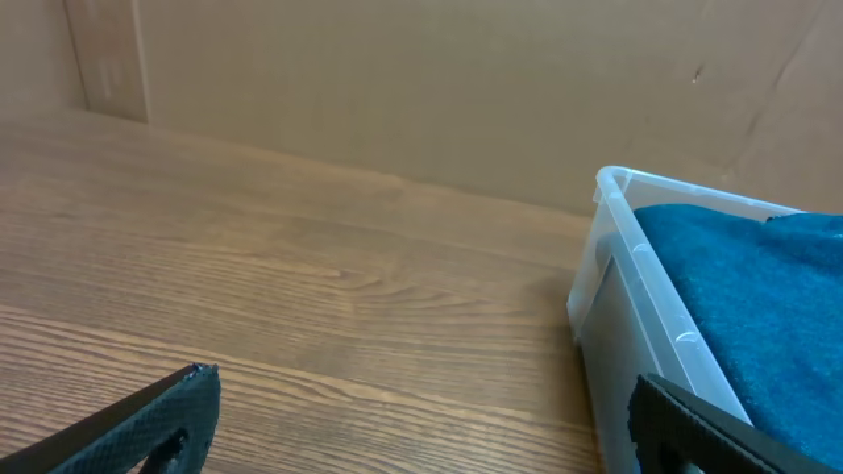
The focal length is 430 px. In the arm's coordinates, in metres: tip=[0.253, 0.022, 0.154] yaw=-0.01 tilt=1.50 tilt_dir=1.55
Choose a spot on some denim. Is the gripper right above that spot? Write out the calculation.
Denim: at (751, 290)
Going straight down, the gripper lands: below the picture
Error right in the picture ≈ 0.213 m
Error up in the picture ≈ 0.143 m
Picture right, in the arm's axes = (cos(yaw), sin(yaw)) = (cos(-0.01), sin(-0.01)) = (1.000, -0.010)
Picture up, in the arm's axes = (-sin(yaw), cos(yaw)) = (0.010, 1.000)
Move = error right × picture right + error up × picture up = 0.213 × (1.000, -0.010) + 0.143 × (0.010, 1.000) = (0.214, 0.141) m
New position = tip + move = (0.253, 0.022) + (0.214, 0.141) = (0.467, 0.163) m
Length of the move = √(0.214² + 0.141²) = 0.256 m
Lined up (within 0.02 m)? 0.256 ≥ 0.02, so no
